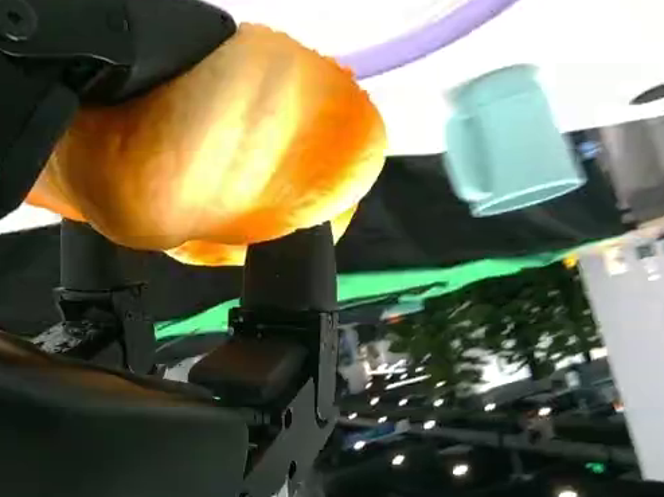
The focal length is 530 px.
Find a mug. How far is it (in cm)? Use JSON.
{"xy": [511, 137], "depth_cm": 38.6}
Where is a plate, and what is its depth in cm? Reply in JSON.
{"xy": [417, 11], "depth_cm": 26.1}
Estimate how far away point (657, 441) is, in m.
2.33
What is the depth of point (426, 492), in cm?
491.9
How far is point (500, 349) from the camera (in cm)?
396.8
